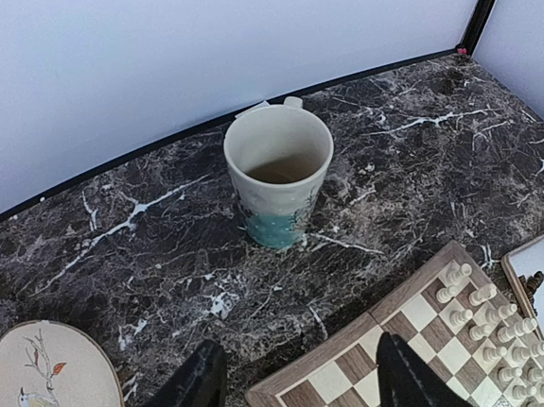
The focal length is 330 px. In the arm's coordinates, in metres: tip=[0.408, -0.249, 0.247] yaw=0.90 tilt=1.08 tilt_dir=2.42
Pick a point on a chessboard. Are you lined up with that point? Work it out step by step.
Chessboard: pixel (337, 374)
Going straight down, the gripper lands at: (281, 380)
Error right in the image ≈ 0.050 m
Error up in the image ≈ 0.004 m
Image right, in the arm's axes = (cos(yaw), sin(yaw)) = (cos(0.90), sin(0.90)) = (0.622, 0.783)
Image up, in the arm's axes = (-sin(yaw), cos(yaw)) = (-0.783, 0.622)
Move = error right × image right + error up × image up = 0.050 × (0.622, 0.783) + 0.004 × (-0.783, 0.622) = (0.028, 0.042) m
New position = tip + move = (0.408, -0.249) + (0.028, 0.042) = (0.436, -0.207) m
Length of the move = √(0.028² + 0.042²) = 0.050 m
Lined up (within 0.02 m)? 0.050 ≥ 0.02, so no
